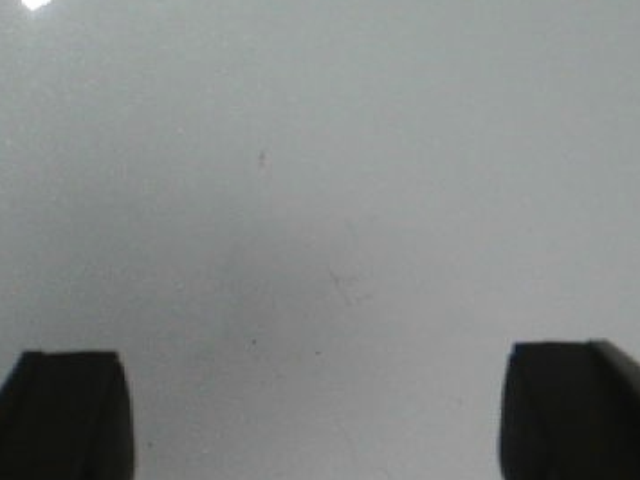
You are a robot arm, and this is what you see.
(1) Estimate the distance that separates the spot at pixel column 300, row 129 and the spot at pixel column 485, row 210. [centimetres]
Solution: roughly 8.4 cm
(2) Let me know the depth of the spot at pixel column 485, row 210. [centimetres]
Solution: roughly 36.5 cm
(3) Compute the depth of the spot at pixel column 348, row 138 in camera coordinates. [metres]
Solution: roughly 0.370 m
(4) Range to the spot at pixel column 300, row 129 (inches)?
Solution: roughly 14.6 in
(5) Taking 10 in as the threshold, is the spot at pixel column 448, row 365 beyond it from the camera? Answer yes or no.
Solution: yes
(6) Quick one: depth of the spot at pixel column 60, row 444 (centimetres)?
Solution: roughly 9.2 cm
